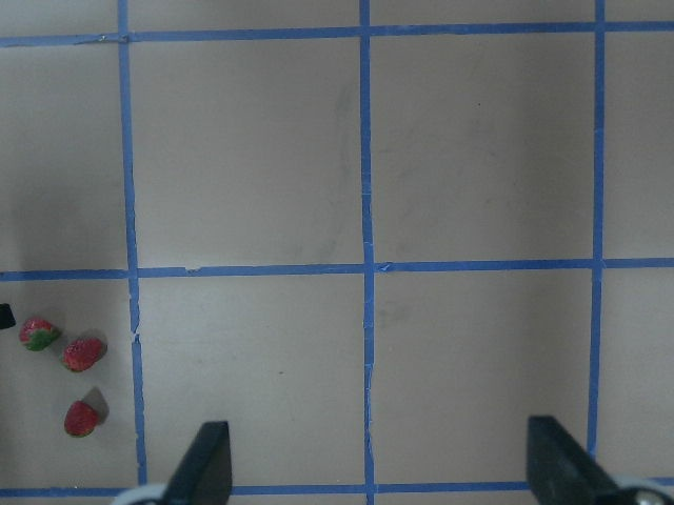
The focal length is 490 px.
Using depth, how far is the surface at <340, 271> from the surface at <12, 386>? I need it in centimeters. I get 37 centimeters.
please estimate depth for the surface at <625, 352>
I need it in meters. Close to 0.50 meters.
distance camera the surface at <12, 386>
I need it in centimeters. 51 centimeters or so.
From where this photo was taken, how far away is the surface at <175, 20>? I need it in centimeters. Depth: 48 centimeters.
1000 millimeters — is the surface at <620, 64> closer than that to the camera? Yep
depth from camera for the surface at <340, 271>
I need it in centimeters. I'd estimate 50 centimeters.
